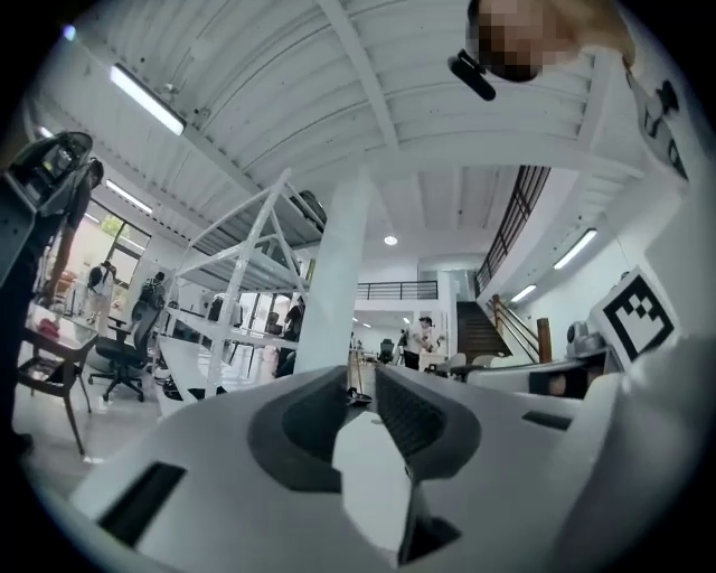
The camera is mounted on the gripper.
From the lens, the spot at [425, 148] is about 1.21 metres away.
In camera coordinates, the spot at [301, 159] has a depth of 1.61 metres.
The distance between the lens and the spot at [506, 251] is 3.34 metres.
